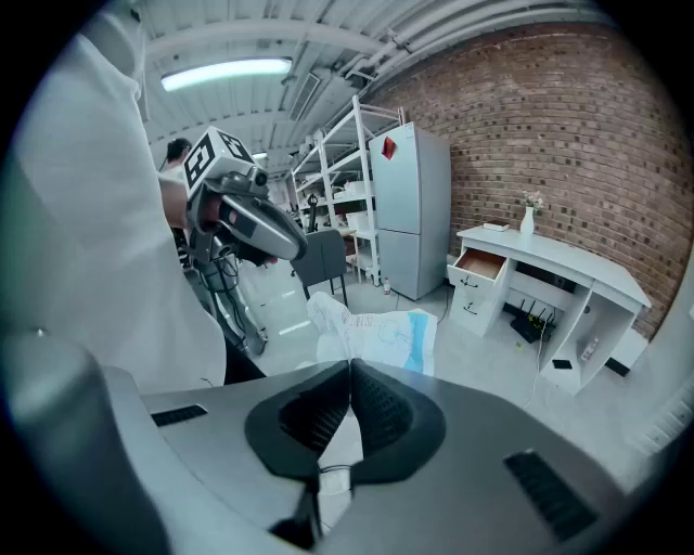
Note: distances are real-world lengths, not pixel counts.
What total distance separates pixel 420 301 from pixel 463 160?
146.8 cm

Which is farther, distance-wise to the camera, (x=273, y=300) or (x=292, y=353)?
(x=273, y=300)

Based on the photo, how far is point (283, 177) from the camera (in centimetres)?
432.4

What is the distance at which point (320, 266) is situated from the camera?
1.292 m

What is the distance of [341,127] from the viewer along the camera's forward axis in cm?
154.2

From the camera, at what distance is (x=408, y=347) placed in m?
0.124

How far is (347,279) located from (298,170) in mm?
2946

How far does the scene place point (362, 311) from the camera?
5.274 feet

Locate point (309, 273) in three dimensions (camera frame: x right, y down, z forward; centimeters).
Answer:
(-30.9, -2.9, 128.5)

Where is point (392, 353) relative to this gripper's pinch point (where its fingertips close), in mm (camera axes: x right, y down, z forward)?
(42, 9, 18)

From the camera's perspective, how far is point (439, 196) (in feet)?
4.267

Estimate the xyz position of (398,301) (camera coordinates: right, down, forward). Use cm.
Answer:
(52.1, 25.6, 166.2)

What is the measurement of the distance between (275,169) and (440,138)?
4.696m

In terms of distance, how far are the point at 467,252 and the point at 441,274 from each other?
0.721m

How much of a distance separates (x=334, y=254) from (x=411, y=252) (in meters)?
0.695

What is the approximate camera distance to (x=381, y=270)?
191.0cm

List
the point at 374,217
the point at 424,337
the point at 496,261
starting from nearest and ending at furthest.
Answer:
the point at 424,337, the point at 496,261, the point at 374,217

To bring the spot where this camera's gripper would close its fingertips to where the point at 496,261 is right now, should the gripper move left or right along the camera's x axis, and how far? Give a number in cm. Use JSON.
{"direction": "right", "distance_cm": 104.2}

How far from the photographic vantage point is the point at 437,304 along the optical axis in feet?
5.046

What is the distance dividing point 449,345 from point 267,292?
2.258 meters

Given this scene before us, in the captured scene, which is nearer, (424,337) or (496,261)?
(424,337)

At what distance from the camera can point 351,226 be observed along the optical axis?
206.9 cm

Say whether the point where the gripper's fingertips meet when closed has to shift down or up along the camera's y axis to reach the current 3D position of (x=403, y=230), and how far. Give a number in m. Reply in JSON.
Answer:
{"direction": "up", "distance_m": 0.476}

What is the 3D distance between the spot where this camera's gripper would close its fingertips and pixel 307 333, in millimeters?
1466

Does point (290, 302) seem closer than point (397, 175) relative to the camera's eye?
No

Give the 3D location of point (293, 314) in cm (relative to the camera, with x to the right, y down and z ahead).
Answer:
(-59.4, 40.5, 170.0)

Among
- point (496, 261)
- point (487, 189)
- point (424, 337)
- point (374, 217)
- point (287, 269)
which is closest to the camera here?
point (424, 337)
